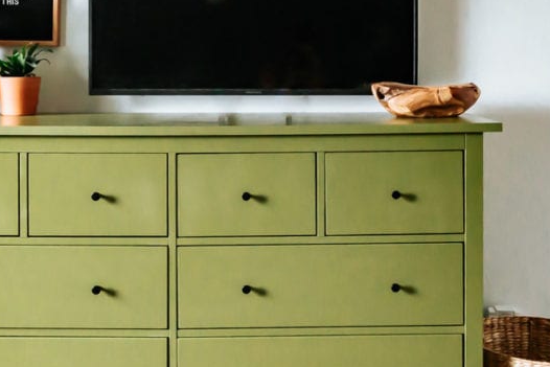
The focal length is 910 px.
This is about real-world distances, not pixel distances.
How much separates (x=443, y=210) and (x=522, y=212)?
67 cm

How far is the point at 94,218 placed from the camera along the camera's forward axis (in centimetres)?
227

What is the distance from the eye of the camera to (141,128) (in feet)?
7.31

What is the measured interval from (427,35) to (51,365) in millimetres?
1451

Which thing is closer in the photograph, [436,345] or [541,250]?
[436,345]

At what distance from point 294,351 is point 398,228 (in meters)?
0.40

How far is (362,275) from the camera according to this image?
7.42ft

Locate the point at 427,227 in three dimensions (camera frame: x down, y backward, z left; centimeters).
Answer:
(11, -225, -38)

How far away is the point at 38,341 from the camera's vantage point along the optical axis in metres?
2.29

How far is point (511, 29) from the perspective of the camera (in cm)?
278

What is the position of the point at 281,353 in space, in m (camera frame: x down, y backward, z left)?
(0.42, -2.27, -0.02)

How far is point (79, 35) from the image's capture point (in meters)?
2.82

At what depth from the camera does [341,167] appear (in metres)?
2.24

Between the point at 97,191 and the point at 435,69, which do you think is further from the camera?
the point at 435,69

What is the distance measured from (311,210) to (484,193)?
809 millimetres

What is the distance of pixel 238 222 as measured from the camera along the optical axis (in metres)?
2.26

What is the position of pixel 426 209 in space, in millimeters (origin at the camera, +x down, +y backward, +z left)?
(65, -2246, -374)

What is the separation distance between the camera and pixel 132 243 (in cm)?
228

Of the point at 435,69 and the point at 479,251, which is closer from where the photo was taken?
the point at 479,251

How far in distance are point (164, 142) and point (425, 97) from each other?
702 millimetres

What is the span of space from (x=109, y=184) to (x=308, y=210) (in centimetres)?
50
